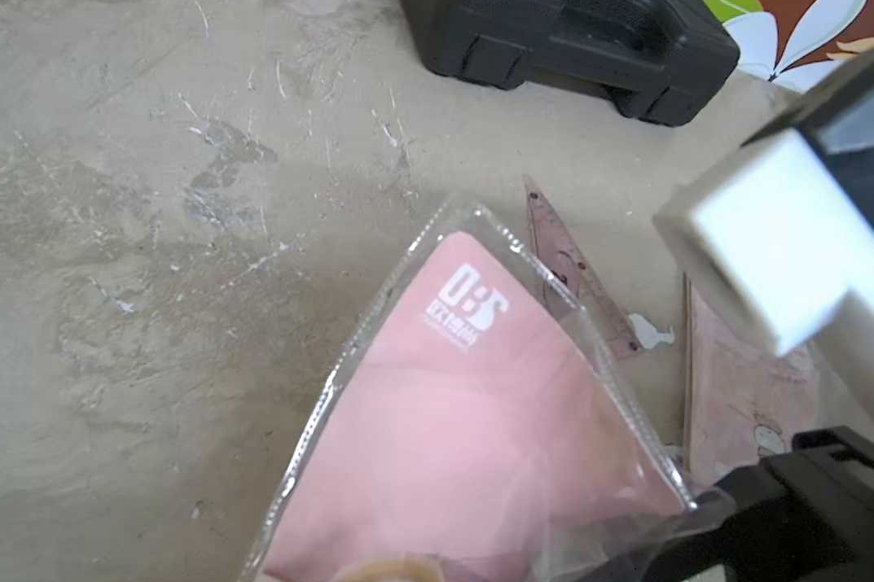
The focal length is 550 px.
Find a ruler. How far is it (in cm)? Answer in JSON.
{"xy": [555, 248], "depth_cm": 29.8}
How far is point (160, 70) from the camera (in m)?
0.250
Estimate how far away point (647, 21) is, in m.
0.374
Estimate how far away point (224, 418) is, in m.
0.184
